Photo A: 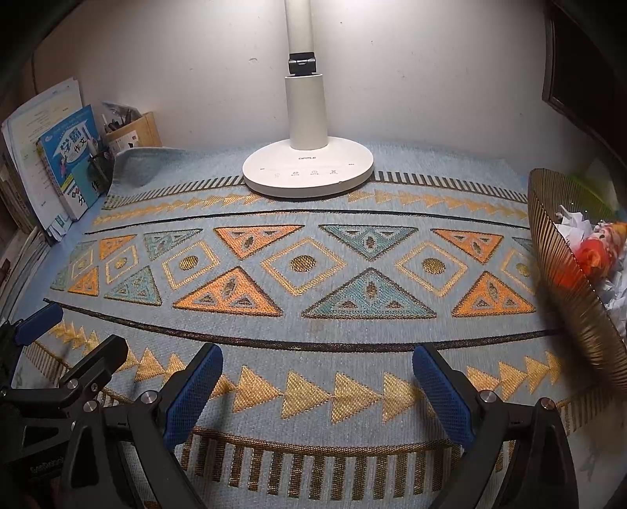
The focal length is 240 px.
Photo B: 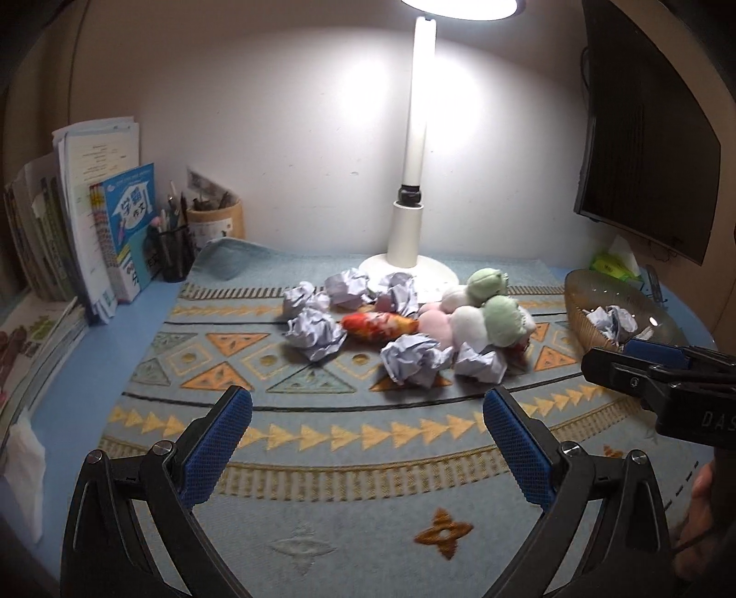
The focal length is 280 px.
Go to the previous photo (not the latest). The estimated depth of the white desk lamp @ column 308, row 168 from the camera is 23.8 centimetres.
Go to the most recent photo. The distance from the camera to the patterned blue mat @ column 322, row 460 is 19.9 centimetres.
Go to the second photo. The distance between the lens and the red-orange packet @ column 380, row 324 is 29.4 centimetres.
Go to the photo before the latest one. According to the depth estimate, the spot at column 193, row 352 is 13.4 centimetres from the camera.
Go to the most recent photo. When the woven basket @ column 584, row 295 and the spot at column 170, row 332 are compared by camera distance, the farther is the woven basket @ column 584, row 295.
